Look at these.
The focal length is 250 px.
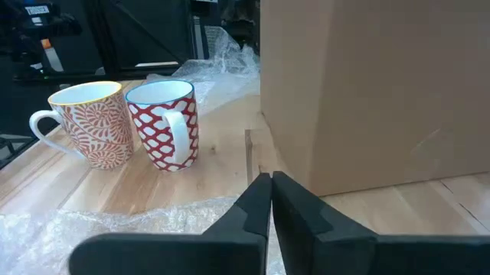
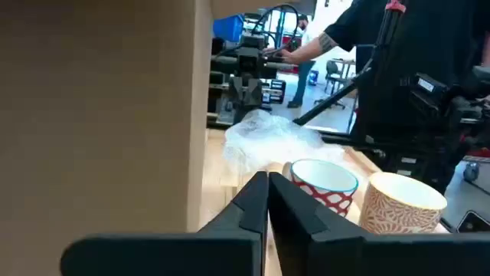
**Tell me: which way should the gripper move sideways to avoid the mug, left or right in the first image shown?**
right

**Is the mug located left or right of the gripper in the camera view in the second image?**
right

